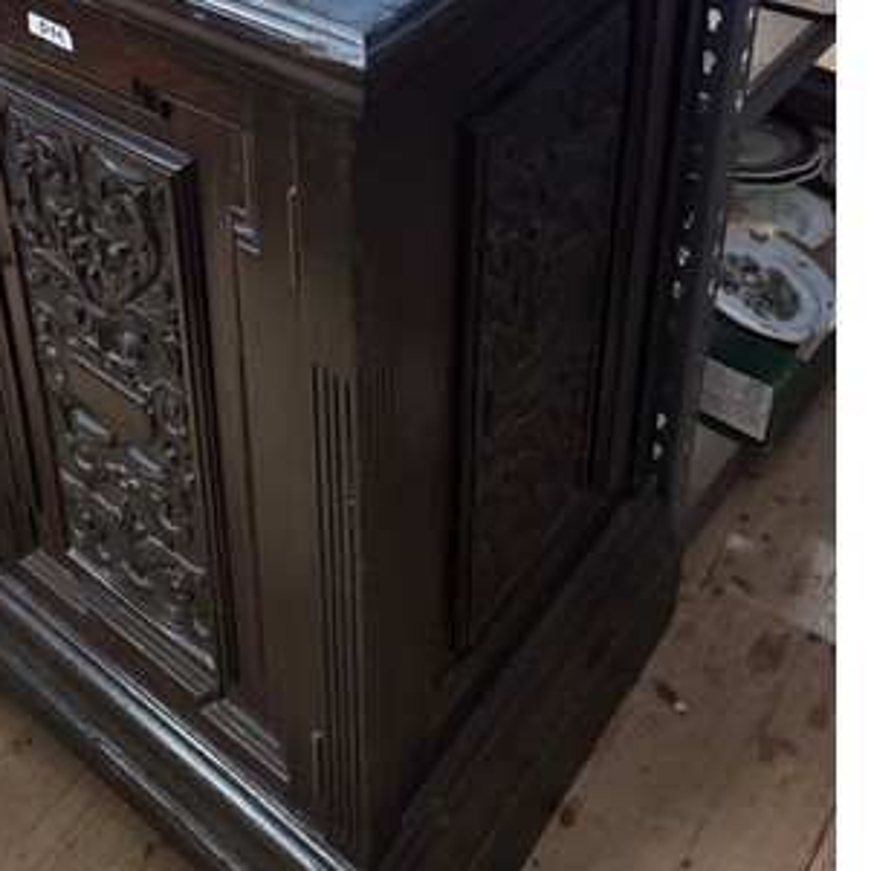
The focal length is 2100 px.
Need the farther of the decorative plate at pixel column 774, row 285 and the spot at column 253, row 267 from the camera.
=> the decorative plate at pixel column 774, row 285
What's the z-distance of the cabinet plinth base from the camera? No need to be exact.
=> roughly 201 cm
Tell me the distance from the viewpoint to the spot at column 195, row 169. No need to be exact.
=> roughly 169 cm
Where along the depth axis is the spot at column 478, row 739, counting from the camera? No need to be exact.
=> roughly 207 cm
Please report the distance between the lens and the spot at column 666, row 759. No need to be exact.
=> roughly 228 cm
